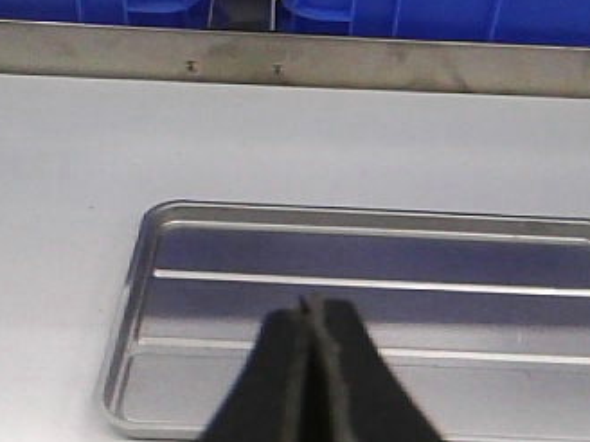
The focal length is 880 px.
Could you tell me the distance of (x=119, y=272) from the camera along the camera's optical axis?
0.406 m

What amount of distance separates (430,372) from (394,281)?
5.5cm

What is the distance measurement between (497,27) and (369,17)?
0.080m

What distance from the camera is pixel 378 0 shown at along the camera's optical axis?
530mm

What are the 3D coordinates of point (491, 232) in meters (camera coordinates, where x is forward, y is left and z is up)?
(0.432, -0.096, -0.006)

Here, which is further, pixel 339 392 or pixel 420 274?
pixel 420 274

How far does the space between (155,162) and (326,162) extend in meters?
0.094

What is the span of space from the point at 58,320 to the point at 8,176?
121mm

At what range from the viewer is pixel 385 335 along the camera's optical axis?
0.374 metres

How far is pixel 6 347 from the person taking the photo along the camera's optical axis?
0.364m

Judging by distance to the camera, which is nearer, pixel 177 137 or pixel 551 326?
pixel 551 326

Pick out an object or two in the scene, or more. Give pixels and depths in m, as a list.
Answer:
- shallow grey metal tray (409, 324): 0.380 m

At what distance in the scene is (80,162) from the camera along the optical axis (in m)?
0.479

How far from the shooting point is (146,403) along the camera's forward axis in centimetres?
33.8

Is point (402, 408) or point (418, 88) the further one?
point (418, 88)

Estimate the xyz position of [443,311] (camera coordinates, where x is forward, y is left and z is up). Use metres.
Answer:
(0.387, -0.064, -0.039)

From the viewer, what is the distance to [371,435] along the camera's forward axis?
0.276 feet

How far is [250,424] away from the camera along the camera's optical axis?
0.284ft
